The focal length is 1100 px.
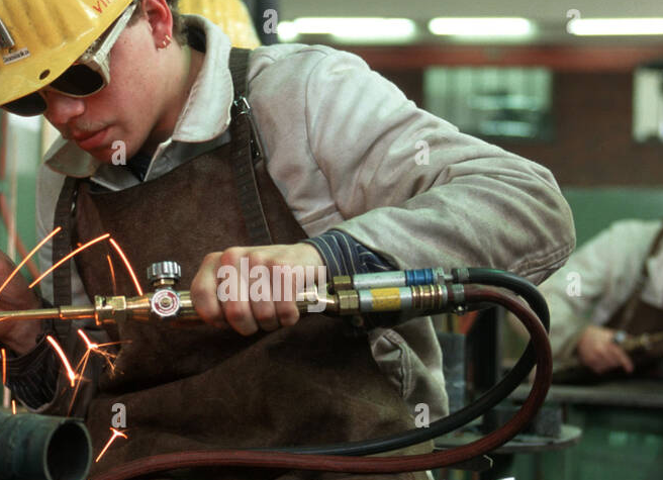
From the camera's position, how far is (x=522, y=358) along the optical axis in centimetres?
168

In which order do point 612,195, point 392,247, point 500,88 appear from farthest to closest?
1. point 500,88
2. point 612,195
3. point 392,247

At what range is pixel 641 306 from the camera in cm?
464

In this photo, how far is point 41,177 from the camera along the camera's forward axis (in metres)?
2.11

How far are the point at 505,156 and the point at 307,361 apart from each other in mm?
437

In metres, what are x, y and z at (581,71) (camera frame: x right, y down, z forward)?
(3.09, -2.08, 14.08)

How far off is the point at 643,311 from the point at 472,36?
9180 mm

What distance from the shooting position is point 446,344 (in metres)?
2.62

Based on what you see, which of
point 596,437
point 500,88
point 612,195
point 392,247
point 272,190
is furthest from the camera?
point 500,88

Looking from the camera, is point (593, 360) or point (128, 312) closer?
point (128, 312)

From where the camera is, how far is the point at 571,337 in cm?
450

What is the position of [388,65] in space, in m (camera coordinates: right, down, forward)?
(0.70, -2.15, 13.93)

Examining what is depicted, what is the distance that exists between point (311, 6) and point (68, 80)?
395 inches

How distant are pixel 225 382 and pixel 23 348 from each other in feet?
1.46

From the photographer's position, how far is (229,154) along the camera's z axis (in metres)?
1.84

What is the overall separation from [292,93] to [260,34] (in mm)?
2015

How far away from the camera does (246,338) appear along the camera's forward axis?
1.79 meters

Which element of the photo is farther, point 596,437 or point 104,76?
point 596,437

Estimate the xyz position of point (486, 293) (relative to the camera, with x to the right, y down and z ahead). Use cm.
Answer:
(21, 7, 147)

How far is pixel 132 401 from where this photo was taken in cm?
184

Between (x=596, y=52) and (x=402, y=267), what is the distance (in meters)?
12.8

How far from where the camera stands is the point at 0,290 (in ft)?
6.10

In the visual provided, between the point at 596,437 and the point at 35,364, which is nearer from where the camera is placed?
the point at 35,364
